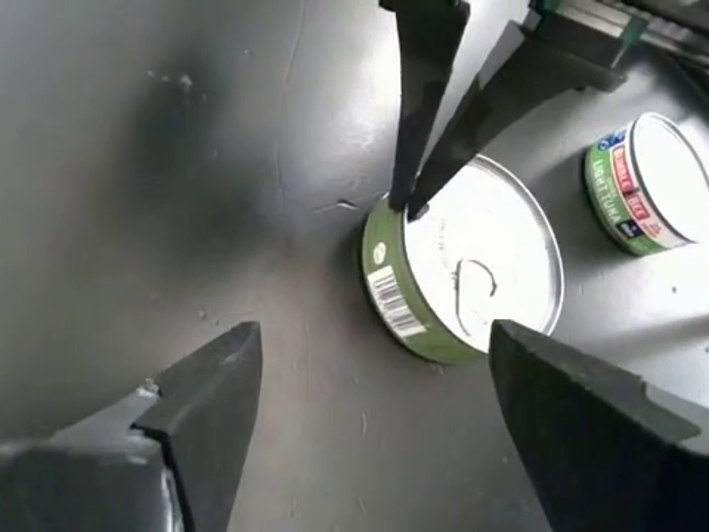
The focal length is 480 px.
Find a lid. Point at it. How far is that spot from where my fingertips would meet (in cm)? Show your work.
Where the fingertips would meet: at (368, 346), depth ≈ 10.9 cm
Lid: at (674, 179), depth ≈ 29.1 cm
Forward = object depth − fingertip depth = 29.1 − 10.9 = 18.2 cm
Right of the fingertips ≈ 20.6 cm
Down from the fingertips ≈ -7.1 cm
Straight-line distance = √(forward² + right² + down²) = √(18.2² + 20.6² + (-7.1)²) = 28.4 cm
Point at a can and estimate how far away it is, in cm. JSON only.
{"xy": [461, 266], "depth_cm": 18.7}
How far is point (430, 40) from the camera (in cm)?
13.7
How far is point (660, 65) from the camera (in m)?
0.419
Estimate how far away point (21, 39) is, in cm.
16.1
